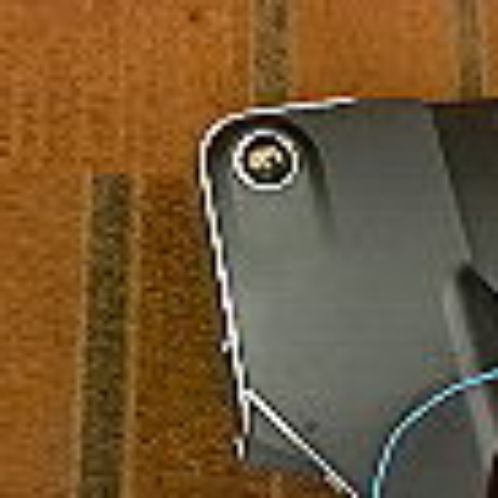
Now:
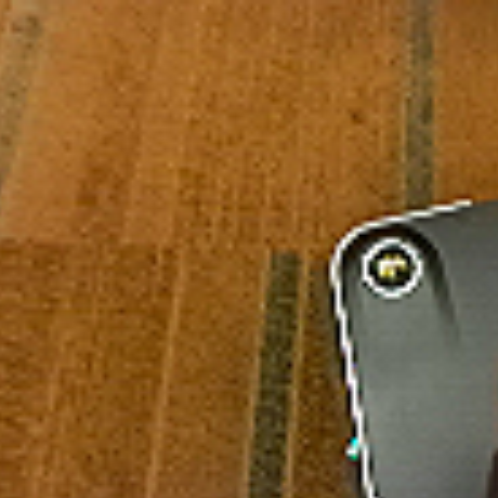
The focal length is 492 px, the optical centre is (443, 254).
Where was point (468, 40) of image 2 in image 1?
out of view
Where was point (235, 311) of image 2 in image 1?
[50, 241]
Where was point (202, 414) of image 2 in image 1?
[18, 357]
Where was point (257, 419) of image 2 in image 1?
[87, 359]
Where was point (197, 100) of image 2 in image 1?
out of view
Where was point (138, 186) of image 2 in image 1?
out of view
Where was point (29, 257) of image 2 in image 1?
out of view
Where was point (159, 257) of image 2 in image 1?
out of view
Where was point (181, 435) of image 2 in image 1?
out of view
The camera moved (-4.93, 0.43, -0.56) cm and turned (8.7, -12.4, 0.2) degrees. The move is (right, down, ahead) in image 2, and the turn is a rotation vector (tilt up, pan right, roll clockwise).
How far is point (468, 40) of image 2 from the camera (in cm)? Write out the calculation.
In image 1: out of view, so can't triangulate
Depth by eye ≈ 87.8 cm
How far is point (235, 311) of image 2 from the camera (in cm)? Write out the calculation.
In image 1: (50, 241)
Lens distortion: small
Corrected for the turn = (50, 241) rotated by (-8.7, 12.4, -0.2) degrees = (199, 314)
Parallax in x = 199 - 235 = -36 px
Pixels from centre = 199 - 443 = -244 px
Depth = (focal length × move right - pixels from centre × move ahead) / parallax = (492 × (-4.93) - (-244) × (-0.56)) / (-36) = (-2425.56 - 136.64) / (-36) = -2562.2 / (-36) = 71.2 cm
